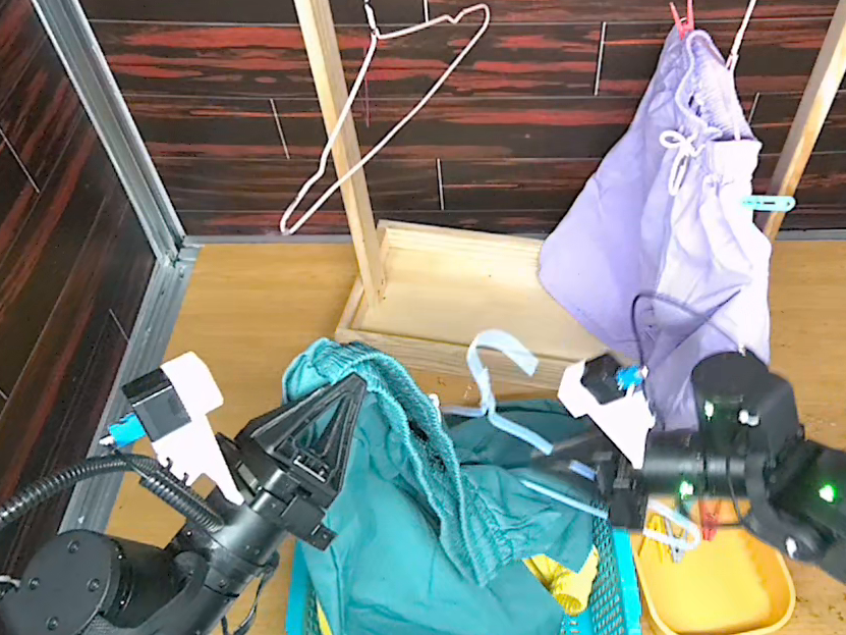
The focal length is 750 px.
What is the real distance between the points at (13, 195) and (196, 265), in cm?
36.1
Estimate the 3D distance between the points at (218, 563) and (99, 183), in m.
0.812
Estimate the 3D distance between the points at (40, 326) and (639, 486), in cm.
76.1
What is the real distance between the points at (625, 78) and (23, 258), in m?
0.784
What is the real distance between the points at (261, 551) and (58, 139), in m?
0.747
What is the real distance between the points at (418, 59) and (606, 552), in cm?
65.3
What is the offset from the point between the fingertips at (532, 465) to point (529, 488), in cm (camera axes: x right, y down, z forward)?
0.0, 3.3, 4.8
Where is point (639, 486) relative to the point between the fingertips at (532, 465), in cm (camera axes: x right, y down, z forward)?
8.4, 0.4, -6.3
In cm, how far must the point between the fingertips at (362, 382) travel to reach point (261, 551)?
12.5
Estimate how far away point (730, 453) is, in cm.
56.1
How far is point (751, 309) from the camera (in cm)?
72.4
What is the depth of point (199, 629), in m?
0.462
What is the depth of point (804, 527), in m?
0.528
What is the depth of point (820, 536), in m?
0.523
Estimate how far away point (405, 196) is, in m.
1.174
